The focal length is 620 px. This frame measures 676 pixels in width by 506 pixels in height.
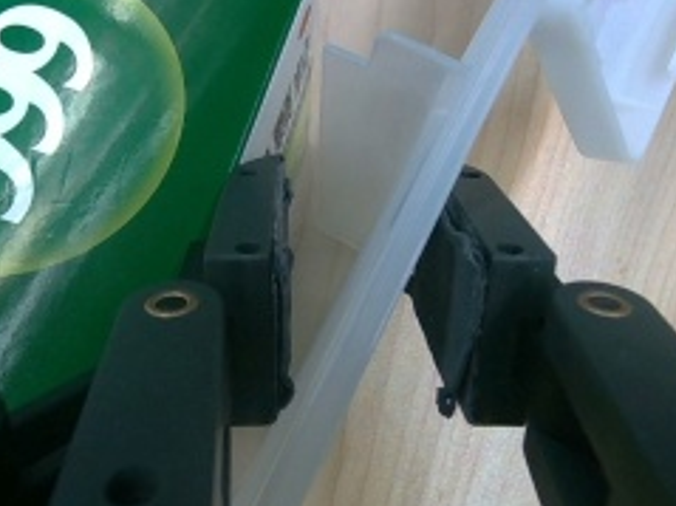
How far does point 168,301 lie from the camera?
2.95 inches

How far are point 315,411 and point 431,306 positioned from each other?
2.6cm

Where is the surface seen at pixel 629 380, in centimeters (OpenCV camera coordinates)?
(2.9, 1.3, 6.3)

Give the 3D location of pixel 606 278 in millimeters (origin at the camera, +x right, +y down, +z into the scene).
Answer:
(76, 7, 176)

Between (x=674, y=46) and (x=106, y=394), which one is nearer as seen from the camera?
(x=106, y=394)

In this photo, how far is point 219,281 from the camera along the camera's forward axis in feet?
0.25

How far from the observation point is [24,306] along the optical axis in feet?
0.29

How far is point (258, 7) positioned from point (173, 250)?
4.5 cm

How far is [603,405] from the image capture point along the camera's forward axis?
0.06 meters

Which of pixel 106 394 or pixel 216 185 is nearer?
pixel 106 394

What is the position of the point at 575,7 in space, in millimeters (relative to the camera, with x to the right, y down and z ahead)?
(39, -40, 100)

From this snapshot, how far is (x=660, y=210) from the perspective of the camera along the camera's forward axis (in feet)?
0.60

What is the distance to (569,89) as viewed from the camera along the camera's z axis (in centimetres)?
11.9

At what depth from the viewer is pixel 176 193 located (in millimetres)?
96

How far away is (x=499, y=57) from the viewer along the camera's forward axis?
0.273ft

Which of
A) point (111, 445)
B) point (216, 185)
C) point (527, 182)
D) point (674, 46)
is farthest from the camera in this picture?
point (527, 182)

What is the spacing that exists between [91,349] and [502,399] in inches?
2.33

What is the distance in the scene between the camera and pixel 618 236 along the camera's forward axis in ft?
0.59

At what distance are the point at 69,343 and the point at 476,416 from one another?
0.06 meters

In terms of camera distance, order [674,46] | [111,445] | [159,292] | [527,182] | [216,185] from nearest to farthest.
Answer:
1. [111,445]
2. [159,292]
3. [216,185]
4. [674,46]
5. [527,182]

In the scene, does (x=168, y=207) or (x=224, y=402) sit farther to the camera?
(x=168, y=207)

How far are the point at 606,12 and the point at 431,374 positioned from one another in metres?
0.10

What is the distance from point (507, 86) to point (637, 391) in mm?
146
